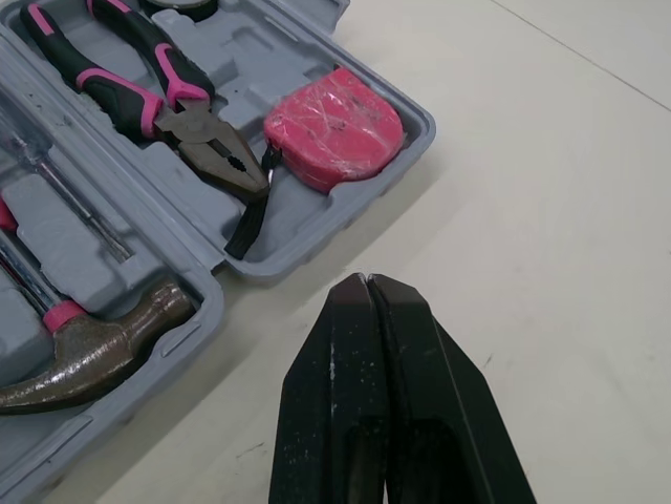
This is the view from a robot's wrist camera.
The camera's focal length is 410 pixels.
Q: I'd like the distance from the camera to the pliers seen at (x=182, y=110).
A: Approximately 18.8 centimetres.
Q: i need the depth for the spot at pixel (x=240, y=184)
A: Approximately 17.1 centimetres.
Q: Length of the straight line joining the spot at pixel (x=361, y=323) and the pliers seen at (x=182, y=110)?
A: Approximately 15.9 centimetres.
Q: 10 centimetres: is the pink tape measure seen at (x=332, y=127) farther than that from the camera? Return a boolean.
A: True
Q: Work out how far the spot at pixel (x=355, y=177) is from the camera's viewpoint.
A: Approximately 17.6 centimetres.
